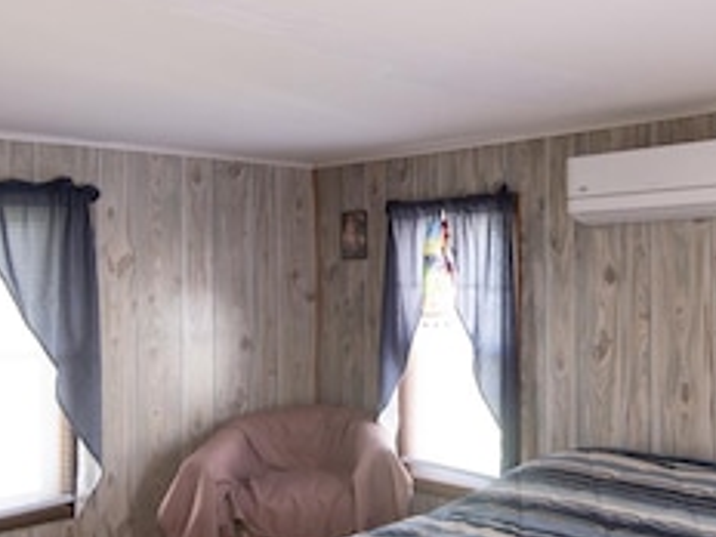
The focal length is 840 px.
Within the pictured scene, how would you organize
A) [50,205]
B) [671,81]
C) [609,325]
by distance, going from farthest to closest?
[50,205], [609,325], [671,81]

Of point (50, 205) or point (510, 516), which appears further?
point (50, 205)

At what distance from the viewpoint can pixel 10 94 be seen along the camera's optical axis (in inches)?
136

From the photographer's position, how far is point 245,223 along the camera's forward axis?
5069 mm

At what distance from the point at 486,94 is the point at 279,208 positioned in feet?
7.28

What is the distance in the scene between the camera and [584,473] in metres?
3.36

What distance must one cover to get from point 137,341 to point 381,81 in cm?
226

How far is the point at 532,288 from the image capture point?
4.05 m

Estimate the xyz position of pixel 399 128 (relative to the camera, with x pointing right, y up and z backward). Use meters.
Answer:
(0.23, 0.67, -4.05)

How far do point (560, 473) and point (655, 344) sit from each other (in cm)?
70

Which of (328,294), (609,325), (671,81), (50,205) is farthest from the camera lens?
(328,294)

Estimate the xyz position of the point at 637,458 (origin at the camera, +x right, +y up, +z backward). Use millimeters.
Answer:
(1182, -796, -3370)

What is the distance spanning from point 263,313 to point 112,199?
1.06m

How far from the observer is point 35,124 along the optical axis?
4099mm

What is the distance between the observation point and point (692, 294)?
338cm

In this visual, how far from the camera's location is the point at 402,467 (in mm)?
4367

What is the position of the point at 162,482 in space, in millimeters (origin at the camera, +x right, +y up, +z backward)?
(-987, -1147, -4779)

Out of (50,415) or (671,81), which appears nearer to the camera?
(671,81)

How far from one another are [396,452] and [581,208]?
1814 millimetres

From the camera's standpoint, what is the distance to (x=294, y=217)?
529 centimetres

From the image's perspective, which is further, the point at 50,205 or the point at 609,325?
the point at 50,205

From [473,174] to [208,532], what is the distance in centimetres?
218

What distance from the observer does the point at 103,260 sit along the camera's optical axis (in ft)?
15.0
